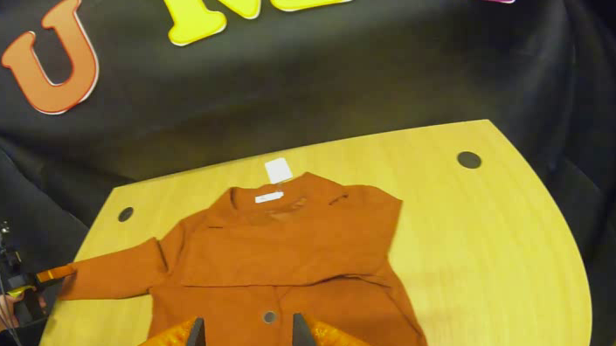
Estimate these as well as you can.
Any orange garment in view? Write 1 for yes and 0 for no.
1
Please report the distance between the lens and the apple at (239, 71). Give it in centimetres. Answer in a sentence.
This image doesn't seem to have an apple in it.
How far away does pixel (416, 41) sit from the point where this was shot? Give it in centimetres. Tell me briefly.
49.4 centimeters.
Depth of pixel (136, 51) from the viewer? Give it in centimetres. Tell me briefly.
About 44.8 centimeters.
